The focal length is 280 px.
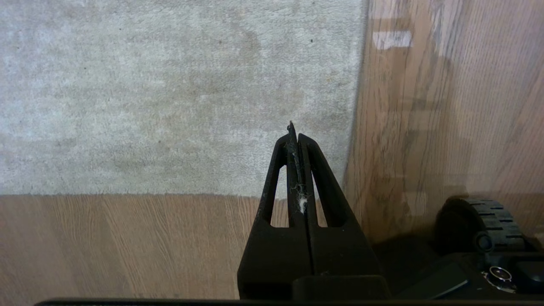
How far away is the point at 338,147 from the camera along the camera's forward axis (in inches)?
18.84

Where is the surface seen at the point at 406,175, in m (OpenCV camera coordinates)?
(0.255, 0.038, 0.513)

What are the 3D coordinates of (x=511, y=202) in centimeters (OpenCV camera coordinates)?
(47.3, 9.3, 53.0)

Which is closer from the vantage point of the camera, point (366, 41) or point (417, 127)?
point (366, 41)

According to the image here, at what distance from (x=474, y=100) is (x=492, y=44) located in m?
0.086

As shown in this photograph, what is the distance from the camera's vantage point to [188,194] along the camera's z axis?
53.8cm

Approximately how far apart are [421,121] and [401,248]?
0.807 ft

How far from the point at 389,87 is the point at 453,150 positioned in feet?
0.568

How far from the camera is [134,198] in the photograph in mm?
550

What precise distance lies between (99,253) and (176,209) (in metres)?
0.231

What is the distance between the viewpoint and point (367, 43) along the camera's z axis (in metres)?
0.424

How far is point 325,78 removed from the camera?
43.5 centimetres

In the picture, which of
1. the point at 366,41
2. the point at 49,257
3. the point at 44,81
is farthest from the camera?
the point at 49,257

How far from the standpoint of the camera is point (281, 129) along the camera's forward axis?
47.1 centimetres

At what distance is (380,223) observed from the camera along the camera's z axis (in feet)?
1.835

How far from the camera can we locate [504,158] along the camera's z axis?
0.493 meters

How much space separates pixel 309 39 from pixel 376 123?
183mm

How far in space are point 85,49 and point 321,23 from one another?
37.0 cm

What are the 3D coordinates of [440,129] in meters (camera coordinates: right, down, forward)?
(0.295, -0.045, 0.474)

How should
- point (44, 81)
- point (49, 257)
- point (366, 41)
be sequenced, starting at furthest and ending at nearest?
point (49, 257), point (44, 81), point (366, 41)

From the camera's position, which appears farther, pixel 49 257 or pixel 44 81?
pixel 49 257

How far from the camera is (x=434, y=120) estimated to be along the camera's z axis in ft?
1.534
